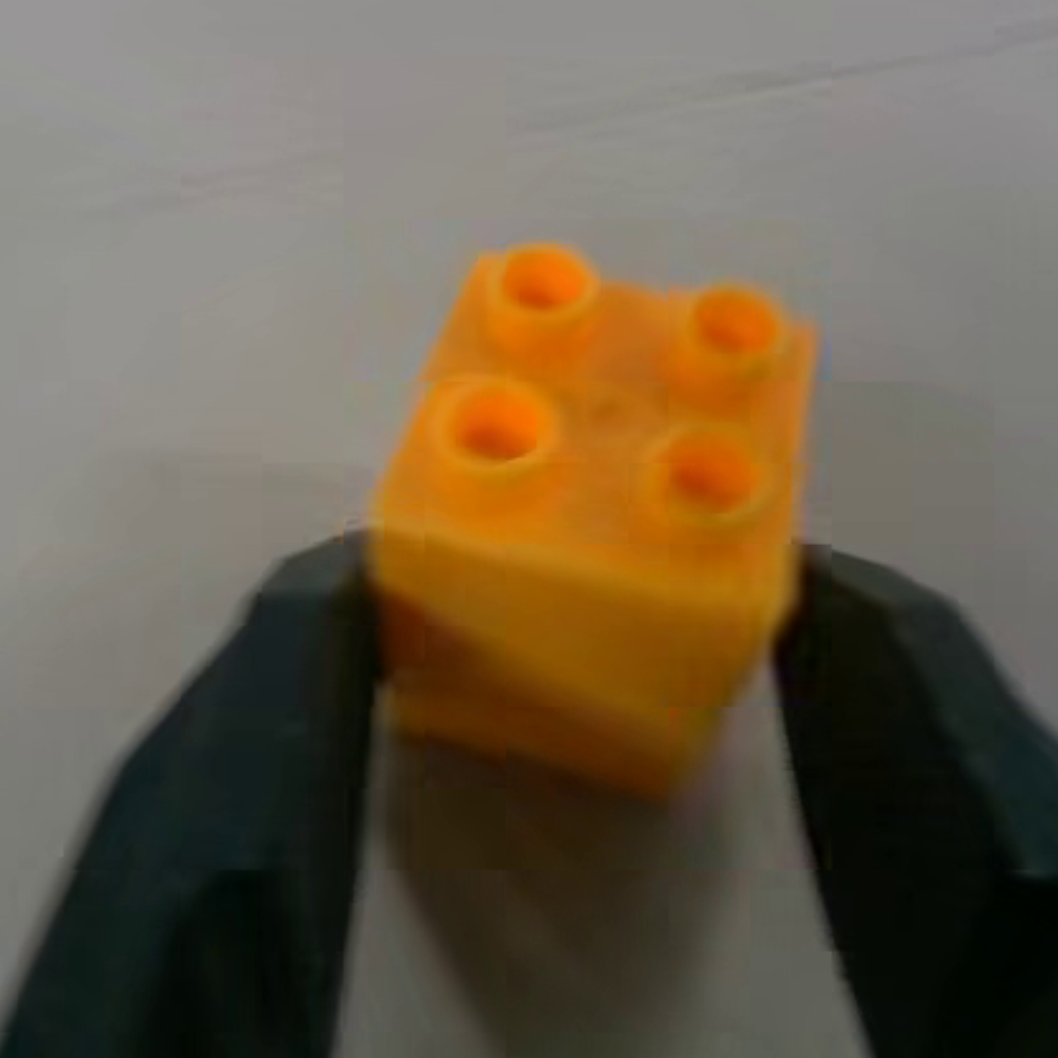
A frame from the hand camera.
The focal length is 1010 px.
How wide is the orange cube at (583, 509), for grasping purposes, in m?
0.035
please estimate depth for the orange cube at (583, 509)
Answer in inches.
3.3
